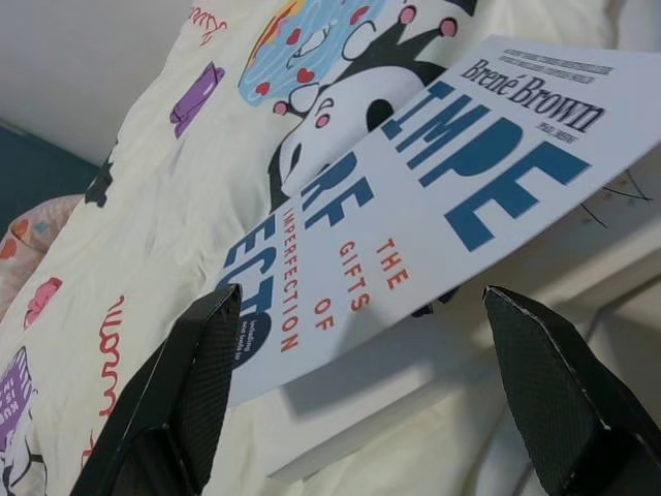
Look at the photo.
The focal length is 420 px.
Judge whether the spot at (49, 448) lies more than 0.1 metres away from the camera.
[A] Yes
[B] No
A
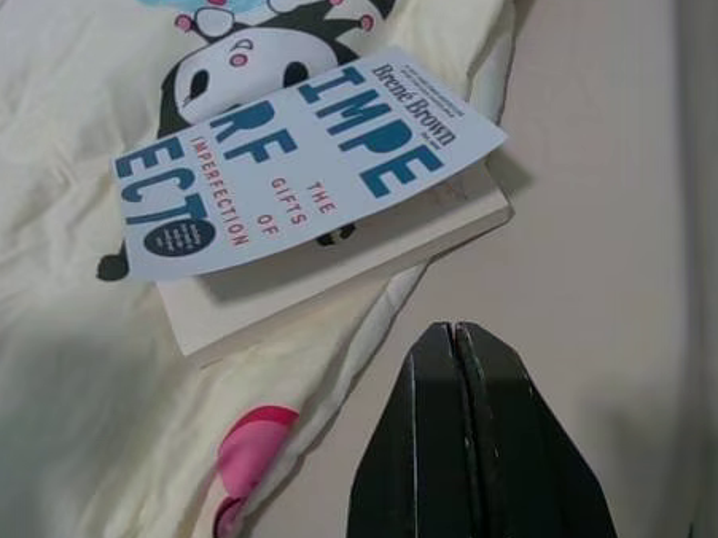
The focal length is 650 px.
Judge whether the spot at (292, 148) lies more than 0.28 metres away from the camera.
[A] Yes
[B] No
A
